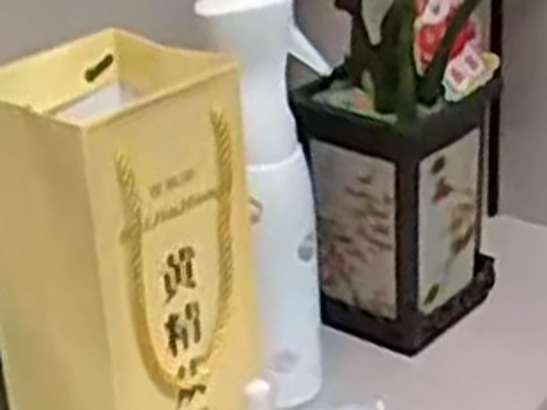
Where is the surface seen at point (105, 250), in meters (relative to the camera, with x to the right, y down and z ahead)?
(-0.083, 0.022, 0.660)

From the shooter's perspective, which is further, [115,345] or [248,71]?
[248,71]

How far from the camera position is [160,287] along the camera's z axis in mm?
692

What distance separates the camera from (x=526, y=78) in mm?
1130

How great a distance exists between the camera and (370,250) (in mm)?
911

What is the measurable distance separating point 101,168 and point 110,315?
82 mm

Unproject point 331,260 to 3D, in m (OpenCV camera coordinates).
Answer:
(0.042, 0.040, 0.935)

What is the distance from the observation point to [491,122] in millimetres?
962

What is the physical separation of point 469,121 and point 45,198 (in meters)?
0.337

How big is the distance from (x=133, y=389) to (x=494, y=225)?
0.436 meters

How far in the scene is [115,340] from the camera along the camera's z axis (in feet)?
2.239

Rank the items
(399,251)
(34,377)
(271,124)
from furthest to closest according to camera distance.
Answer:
(399,251), (271,124), (34,377)

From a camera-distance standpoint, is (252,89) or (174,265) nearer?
(174,265)

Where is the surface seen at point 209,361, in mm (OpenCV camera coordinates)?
(-35, 86, 728)

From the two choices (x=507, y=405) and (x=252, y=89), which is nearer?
(x=252, y=89)

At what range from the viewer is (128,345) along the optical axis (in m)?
0.683

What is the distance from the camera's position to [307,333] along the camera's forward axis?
0.857m

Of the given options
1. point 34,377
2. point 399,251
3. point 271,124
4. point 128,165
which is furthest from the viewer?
point 399,251

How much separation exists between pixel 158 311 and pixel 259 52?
179 millimetres

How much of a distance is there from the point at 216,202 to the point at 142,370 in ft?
0.313

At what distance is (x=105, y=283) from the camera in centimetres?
66.8

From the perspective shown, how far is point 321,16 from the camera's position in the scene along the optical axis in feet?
2.944

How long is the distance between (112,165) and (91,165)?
0.034 ft
